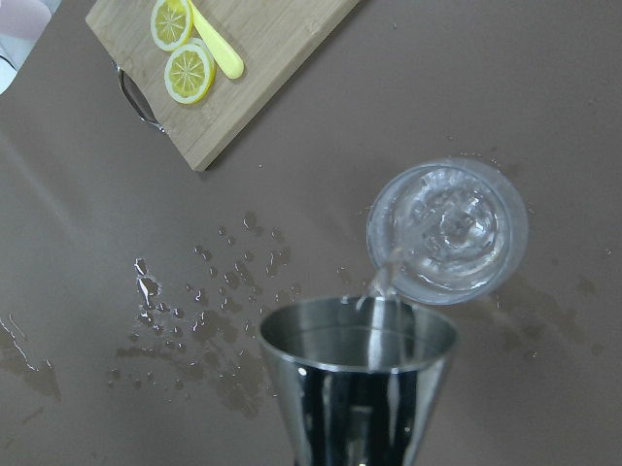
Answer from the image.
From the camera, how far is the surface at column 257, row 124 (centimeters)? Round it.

45

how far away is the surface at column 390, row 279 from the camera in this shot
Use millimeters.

230

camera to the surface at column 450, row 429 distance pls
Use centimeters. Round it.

39

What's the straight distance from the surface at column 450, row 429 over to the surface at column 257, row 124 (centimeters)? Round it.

34

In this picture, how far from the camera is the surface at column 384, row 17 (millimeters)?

395

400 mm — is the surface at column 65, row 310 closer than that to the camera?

no

